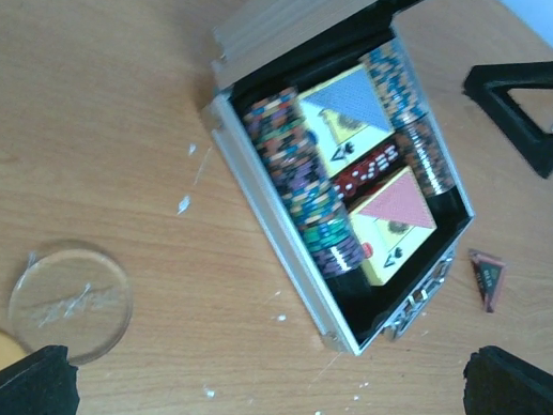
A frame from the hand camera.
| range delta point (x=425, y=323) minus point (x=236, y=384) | 12cm |
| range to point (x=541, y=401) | 7cm |
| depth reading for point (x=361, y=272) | 33cm |
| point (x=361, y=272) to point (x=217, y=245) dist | 12cm |
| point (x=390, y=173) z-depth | 37cm |
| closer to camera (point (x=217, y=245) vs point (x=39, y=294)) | point (x=39, y=294) |
